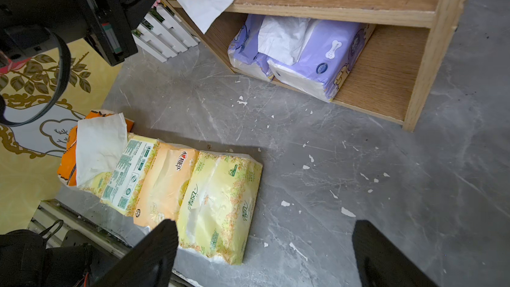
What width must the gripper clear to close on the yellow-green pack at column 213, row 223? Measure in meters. 0.096 m
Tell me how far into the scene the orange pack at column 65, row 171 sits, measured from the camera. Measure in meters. 0.410 m
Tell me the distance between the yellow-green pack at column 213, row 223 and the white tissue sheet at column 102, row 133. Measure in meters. 0.304 m
